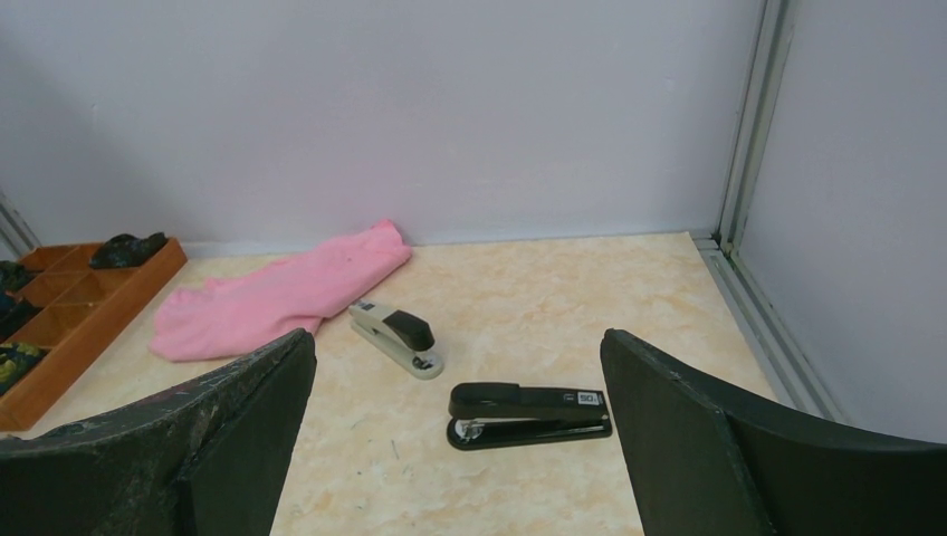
(1) Test item: indicate whether the stapler at pixel (507, 415) is located left or right of the gripper. Answer in JSON.
Solution: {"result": "right"}
(2) Along the line the hand is pointing, how far ahead of the fingertips does the stapler at pixel (507, 415) lie? Use metres. Round it. Answer in JSON.
Solution: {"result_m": 0.10}
